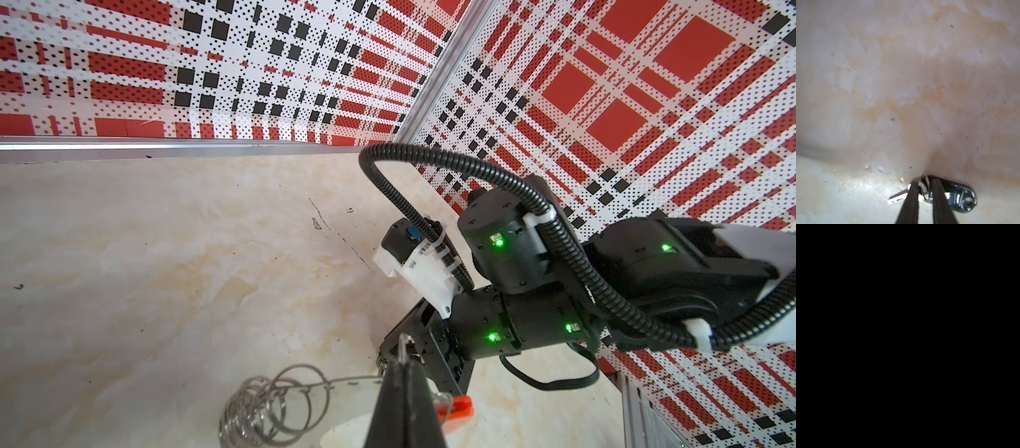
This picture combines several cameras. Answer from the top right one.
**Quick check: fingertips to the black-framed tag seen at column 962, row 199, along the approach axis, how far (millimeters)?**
6 millimeters along the approach axis.

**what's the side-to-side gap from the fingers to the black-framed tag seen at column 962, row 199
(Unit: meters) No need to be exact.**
Probably 0.03 meters right.

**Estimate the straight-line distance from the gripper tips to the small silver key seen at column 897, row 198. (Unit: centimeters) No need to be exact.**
3 centimeters, roughly.

